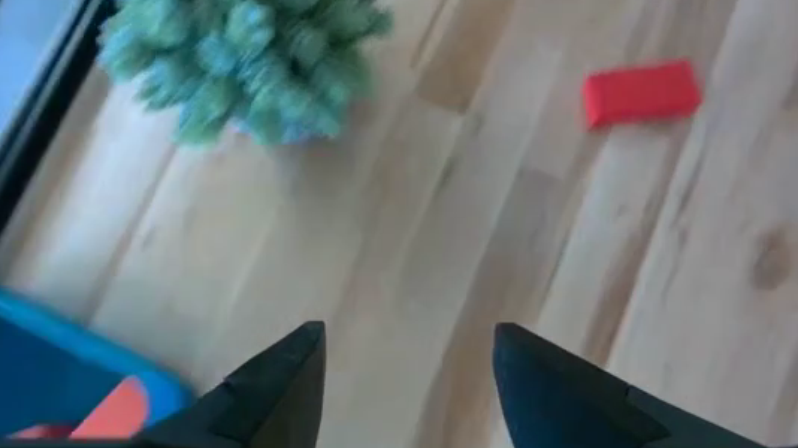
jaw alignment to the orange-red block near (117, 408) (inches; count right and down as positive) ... -6.3, 4.7
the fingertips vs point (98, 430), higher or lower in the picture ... higher
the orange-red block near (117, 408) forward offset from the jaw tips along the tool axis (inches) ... 5.3
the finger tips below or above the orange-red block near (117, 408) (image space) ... above
